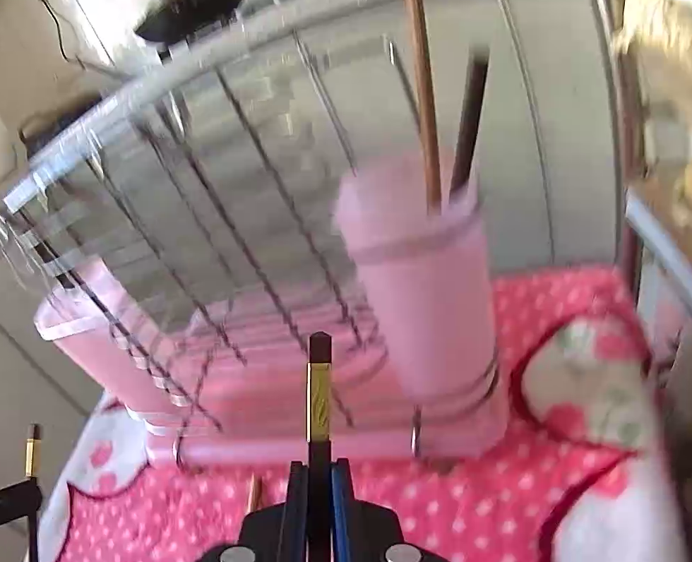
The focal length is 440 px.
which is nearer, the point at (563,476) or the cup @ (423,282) cup @ (423,282)
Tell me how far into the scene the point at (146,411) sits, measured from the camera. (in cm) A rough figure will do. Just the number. 28
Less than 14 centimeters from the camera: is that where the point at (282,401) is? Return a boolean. false
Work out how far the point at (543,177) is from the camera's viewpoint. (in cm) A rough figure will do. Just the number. 87
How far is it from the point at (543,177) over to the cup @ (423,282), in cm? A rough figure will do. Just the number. 84
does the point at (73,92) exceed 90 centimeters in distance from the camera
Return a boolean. true
